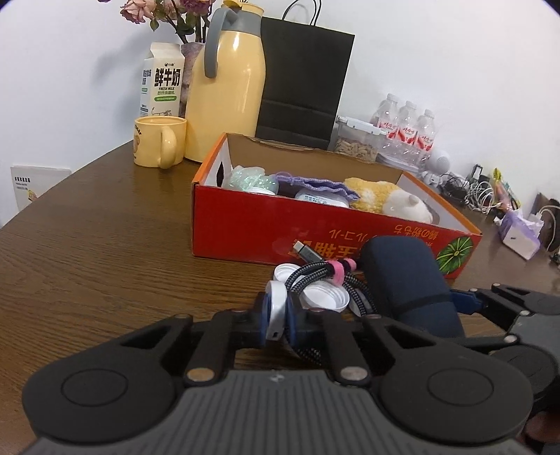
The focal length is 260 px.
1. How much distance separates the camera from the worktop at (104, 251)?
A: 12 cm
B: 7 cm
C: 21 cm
C
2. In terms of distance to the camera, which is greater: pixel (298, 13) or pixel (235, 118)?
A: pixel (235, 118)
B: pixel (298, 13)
B
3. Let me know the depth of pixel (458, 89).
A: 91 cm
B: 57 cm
B
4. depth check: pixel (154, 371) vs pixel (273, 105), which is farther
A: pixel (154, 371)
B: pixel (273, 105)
B
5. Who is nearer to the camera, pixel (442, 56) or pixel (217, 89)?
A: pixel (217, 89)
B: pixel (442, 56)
A
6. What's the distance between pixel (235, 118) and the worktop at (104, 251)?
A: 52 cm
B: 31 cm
B
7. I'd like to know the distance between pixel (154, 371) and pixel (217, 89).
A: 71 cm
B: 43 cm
B
